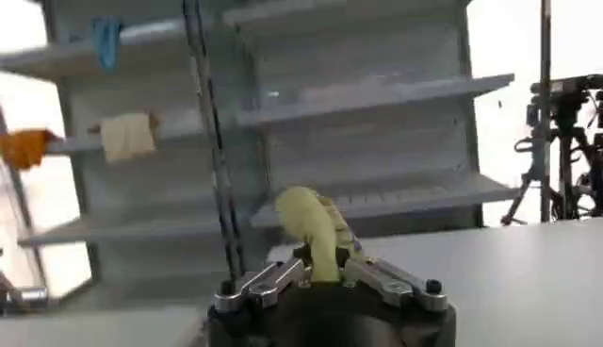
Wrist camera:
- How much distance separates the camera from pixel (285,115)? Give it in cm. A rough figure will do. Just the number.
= 103
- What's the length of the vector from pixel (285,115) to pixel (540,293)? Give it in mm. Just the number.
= 810
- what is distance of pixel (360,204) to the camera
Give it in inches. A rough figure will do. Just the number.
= 43
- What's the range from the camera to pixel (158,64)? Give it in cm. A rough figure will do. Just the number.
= 140
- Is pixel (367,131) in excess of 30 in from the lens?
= Yes
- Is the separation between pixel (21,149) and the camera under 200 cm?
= Yes
